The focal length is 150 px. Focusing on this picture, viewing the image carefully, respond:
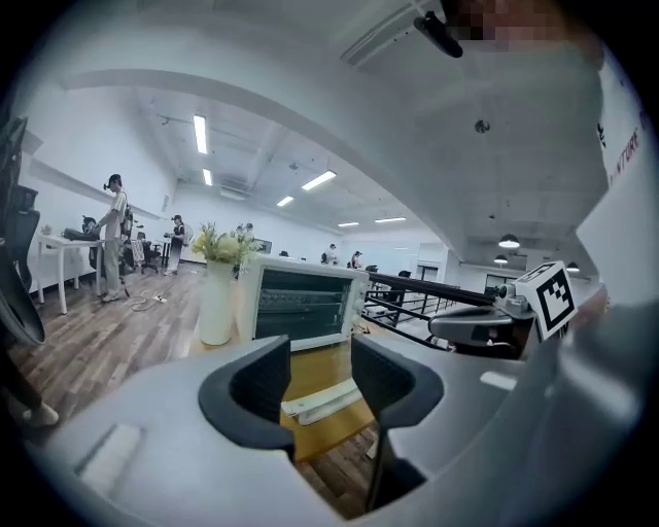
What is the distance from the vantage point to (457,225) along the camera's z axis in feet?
12.25

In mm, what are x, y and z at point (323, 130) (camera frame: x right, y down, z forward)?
(-23, -1043, 1022)

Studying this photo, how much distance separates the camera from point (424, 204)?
2.14m

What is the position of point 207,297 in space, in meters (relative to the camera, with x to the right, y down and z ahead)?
(-0.301, 0.094, 0.331)

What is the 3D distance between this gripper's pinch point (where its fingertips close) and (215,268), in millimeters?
360

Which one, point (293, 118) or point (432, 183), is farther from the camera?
point (432, 183)

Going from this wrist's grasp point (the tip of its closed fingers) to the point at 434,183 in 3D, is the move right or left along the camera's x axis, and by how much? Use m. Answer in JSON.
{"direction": "right", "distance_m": 1.898}

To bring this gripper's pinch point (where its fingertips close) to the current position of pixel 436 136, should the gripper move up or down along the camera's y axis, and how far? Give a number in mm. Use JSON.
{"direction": "up", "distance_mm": 2037}

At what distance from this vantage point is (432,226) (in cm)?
277.0

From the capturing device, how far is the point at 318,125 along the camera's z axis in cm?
97.0

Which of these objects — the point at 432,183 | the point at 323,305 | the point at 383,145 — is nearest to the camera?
the point at 323,305

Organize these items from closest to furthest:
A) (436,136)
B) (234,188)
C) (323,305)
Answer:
(323,305) → (436,136) → (234,188)

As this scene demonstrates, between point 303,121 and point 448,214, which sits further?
point 448,214

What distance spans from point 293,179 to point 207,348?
481.1 centimetres

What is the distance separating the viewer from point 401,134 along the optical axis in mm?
1580

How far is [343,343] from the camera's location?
1.629 ft

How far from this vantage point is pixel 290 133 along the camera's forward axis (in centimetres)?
237.1

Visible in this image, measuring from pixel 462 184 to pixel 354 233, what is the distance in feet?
13.29

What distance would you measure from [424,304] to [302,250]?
15.019 ft

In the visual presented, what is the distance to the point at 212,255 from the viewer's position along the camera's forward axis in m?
0.33

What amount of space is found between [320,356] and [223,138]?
4009mm

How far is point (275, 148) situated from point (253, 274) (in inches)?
142.06

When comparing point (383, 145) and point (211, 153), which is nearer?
point (383, 145)

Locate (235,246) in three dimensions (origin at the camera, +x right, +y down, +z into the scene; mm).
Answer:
(-220, -35, 342)

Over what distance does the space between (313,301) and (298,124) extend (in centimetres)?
131.4

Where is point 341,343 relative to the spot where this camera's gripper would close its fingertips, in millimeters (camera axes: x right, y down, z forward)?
(42, 228, 382)

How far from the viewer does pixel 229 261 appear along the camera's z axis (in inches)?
13.53
